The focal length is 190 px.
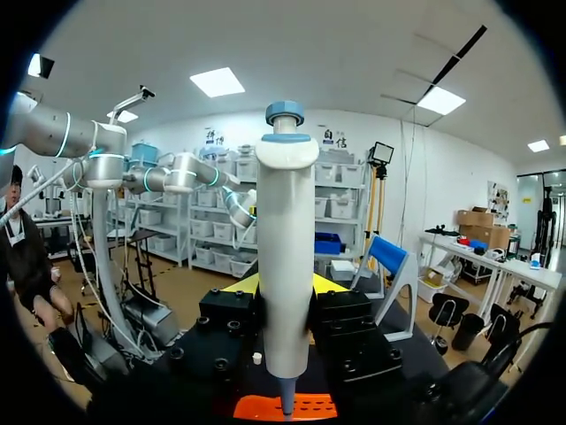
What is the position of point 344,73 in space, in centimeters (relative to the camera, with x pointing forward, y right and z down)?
(168.4, 66.7, -155.2)

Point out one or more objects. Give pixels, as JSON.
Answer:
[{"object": "pipette", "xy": [285, 266]}]

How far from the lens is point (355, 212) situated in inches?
97.85

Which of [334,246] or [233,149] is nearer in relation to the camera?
[334,246]

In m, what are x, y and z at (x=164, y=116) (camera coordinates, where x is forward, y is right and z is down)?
(2.775, -2.424, -1.784)

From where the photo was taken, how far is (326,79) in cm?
186.4

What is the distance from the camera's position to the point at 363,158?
2586 millimetres

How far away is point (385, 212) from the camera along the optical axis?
2.549 m

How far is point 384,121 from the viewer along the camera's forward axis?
8.284 feet

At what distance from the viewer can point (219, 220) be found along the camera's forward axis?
2791mm

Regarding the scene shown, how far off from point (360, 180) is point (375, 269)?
4.463 feet

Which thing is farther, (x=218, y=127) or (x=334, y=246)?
(x=218, y=127)

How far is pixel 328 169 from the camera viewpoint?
85.24 inches

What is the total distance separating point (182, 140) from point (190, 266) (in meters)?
2.320

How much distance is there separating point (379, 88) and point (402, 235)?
216.9 cm

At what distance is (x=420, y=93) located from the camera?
1616 millimetres

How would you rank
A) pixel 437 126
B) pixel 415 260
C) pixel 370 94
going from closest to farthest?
1. pixel 415 260
2. pixel 370 94
3. pixel 437 126

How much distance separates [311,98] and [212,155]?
5.973ft
